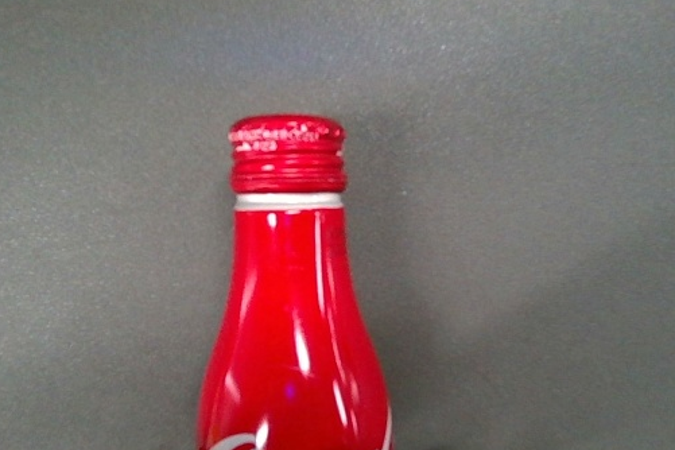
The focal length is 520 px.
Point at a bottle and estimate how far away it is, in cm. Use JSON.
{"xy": [294, 425], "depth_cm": 11.4}
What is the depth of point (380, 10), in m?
0.145
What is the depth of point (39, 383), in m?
0.163
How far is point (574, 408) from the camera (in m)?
0.166
